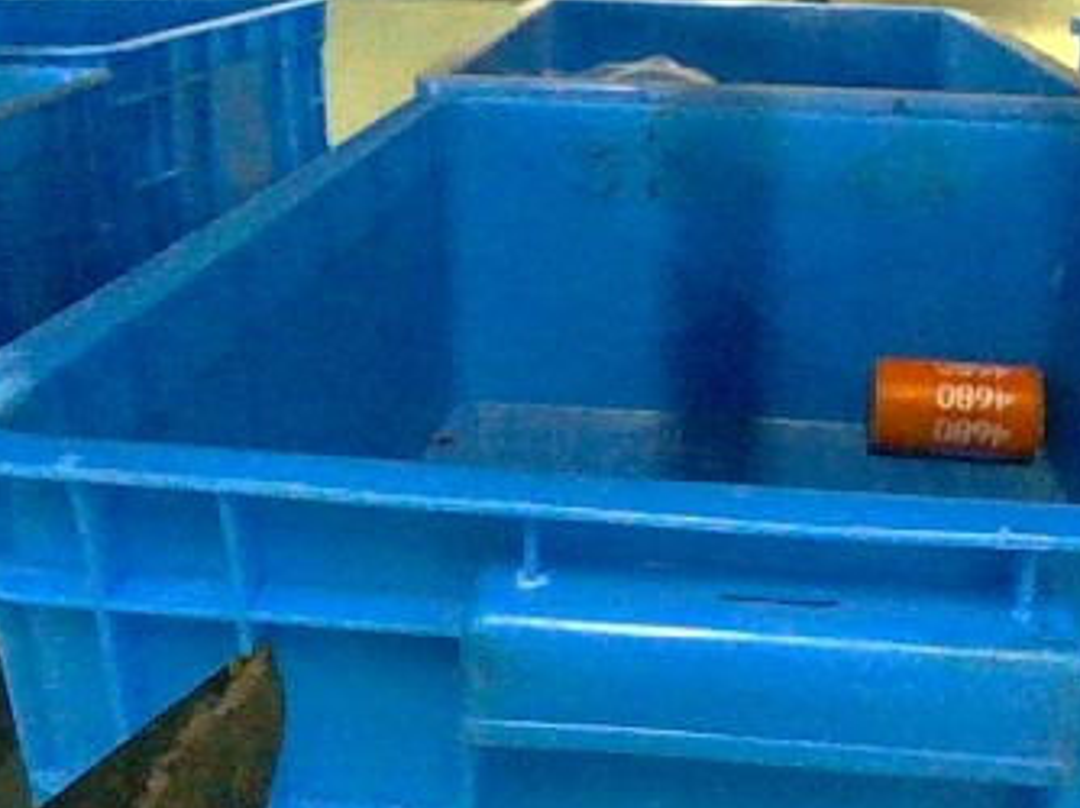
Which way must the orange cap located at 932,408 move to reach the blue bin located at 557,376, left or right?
left
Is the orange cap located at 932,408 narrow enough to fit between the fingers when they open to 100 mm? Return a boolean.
True
